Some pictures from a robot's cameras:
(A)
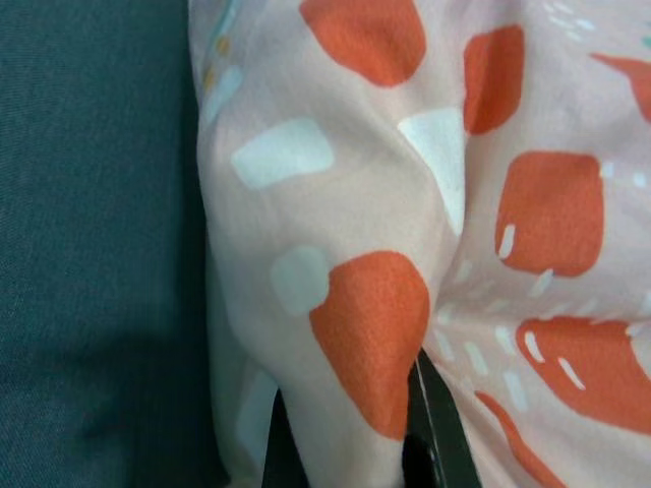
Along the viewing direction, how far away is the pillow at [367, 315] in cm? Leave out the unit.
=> 6.2
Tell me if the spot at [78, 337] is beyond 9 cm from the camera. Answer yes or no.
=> yes
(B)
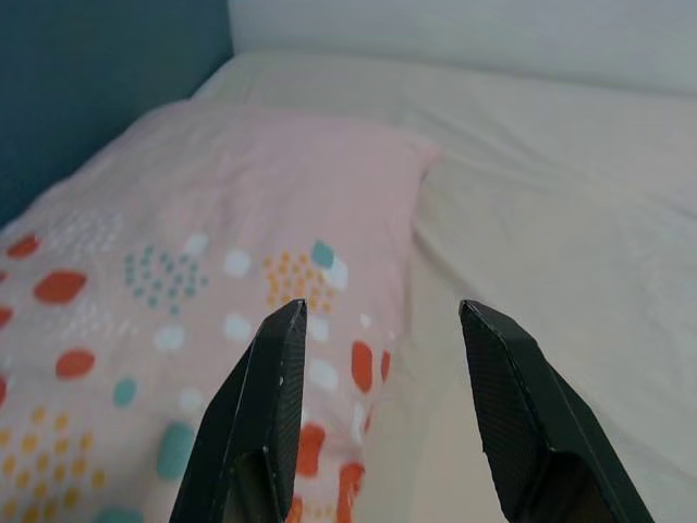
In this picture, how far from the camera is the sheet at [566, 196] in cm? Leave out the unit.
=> 61.5
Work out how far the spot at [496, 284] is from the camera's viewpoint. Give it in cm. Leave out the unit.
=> 49.2
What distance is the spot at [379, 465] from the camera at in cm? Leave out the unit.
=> 35.2
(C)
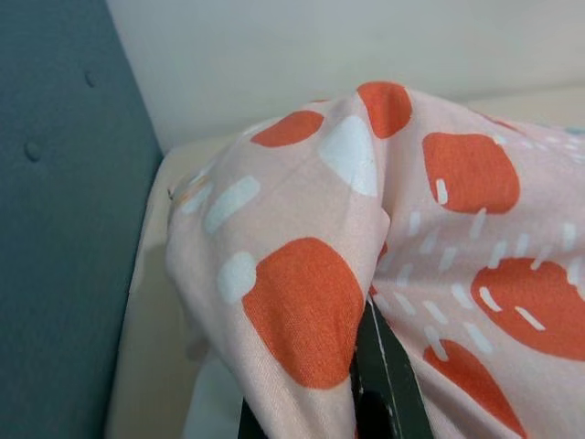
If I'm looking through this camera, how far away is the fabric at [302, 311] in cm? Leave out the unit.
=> 7.1
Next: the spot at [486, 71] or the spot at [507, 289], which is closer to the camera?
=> spot at [507, 289]
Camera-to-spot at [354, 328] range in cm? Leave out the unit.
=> 7.5
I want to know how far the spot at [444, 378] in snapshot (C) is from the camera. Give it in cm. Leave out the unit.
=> 9.1
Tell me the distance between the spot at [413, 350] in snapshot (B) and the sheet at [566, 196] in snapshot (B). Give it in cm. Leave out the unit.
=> 35.5
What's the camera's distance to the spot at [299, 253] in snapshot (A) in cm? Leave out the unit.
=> 6.6
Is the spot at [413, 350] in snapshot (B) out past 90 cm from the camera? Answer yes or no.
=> no
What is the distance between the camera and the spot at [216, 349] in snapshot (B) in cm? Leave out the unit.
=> 28.4
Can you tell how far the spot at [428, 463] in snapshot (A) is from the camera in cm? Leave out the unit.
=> 6.2
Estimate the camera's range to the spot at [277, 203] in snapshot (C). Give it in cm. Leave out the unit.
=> 9.3
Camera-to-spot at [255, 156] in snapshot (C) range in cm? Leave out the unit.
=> 10.9
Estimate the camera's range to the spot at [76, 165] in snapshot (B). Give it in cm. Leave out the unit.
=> 51.6
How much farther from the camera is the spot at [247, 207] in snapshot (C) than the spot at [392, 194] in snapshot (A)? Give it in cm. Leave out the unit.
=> 2.5
